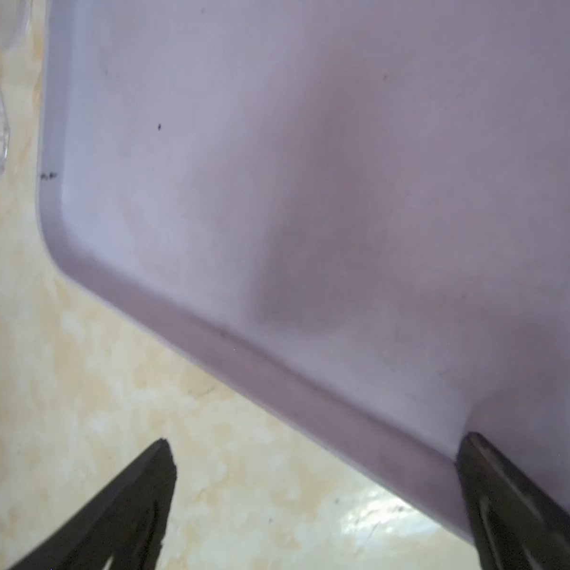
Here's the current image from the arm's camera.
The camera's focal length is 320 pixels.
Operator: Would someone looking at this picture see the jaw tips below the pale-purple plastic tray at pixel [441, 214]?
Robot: Yes.
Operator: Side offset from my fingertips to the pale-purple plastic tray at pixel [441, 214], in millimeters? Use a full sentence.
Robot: The left-right offset of the pale-purple plastic tray at pixel [441, 214] with respect to the end effector is 38mm to the right.
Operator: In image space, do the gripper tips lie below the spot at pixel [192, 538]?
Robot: No.
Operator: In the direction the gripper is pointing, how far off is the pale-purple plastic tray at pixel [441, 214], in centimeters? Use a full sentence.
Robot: Looking down the gripper's axis, the fingertips are behind the pale-purple plastic tray at pixel [441, 214] by 3.0cm.
